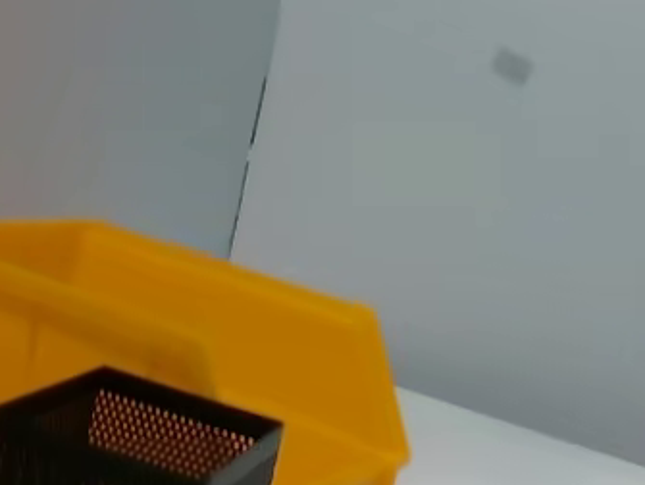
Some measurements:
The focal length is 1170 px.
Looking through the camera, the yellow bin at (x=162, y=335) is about 17.9 inches away.
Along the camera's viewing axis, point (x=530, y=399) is 38.3 inches out.
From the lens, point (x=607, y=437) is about 38.1 inches away.
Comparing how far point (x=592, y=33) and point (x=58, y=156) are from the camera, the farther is point (x=592, y=33).
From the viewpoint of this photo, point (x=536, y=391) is 38.3 inches away.
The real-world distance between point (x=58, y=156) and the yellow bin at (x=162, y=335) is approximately 12.5 inches.
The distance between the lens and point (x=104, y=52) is 29.7 inches.
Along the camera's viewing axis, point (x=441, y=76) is 37.6 inches out.
